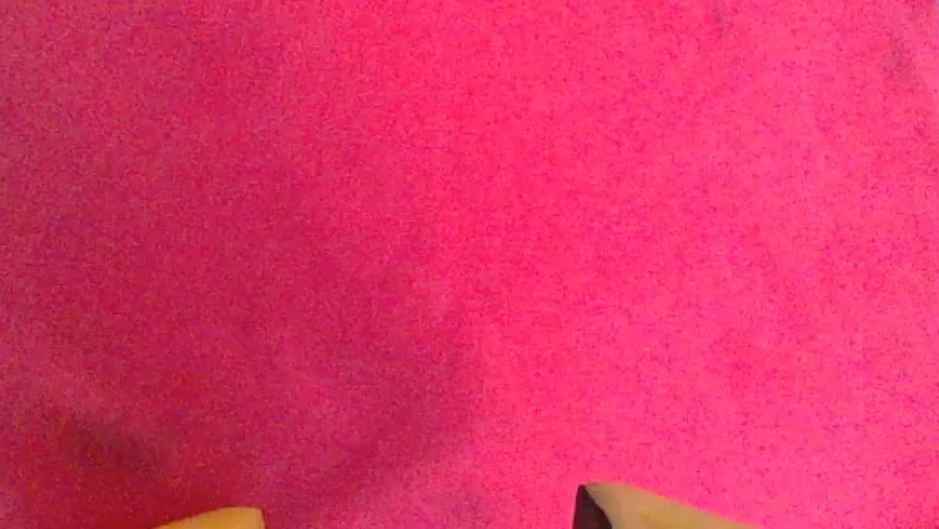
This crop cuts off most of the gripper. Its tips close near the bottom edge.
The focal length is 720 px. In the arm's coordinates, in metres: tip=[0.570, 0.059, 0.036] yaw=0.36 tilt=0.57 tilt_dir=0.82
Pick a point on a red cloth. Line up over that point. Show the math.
Red cloth: pixel (378, 182)
Going straight down, the gripper lands at: (368, 473)
Offset right in the image: about 0.003 m
Offset up in the image: about 0.044 m
Image right, in the arm's axes = (cos(yaw), sin(yaw)) = (cos(0.36), sin(0.36)) = (0.936, 0.352)
Image up, in the arm's axes = (-sin(yaw), cos(yaw)) = (-0.352, 0.936)
Move = offset right * image right + offset up * image up = 0.003 * (0.936, 0.352) + 0.044 * (-0.352, 0.936) = (-0.013, 0.042) m
Goal = tip + move = (0.570, 0.059) + (-0.013, 0.042) = (0.557, 0.101) m
Length of the move = sqrt((-0.013)^2 + 0.042^2) = 0.044 m
Lined up before the move (within 0.02 m)? 0.044 >= 0.02, so no
